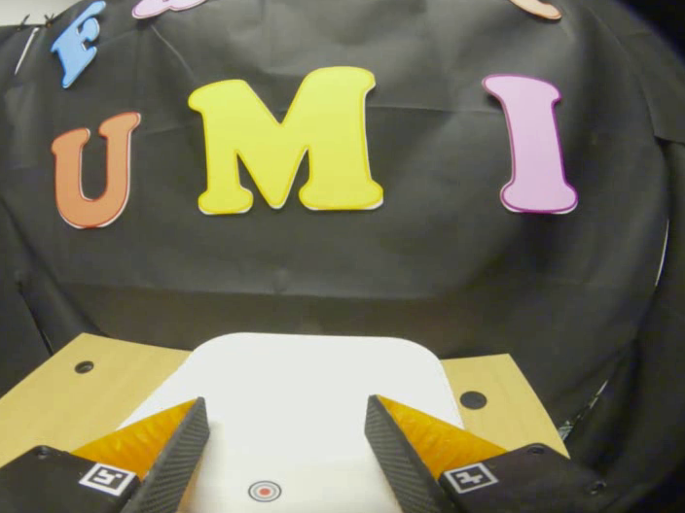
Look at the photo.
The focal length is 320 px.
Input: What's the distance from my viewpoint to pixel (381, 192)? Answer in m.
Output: About 0.528 m
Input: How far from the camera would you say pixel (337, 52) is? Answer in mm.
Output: About 453 mm
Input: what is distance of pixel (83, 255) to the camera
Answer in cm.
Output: About 57.5 cm
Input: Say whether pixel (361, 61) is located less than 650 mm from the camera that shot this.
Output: Yes
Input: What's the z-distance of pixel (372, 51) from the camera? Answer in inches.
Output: About 17.7 in
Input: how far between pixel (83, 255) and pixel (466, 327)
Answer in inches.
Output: About 36.3 in
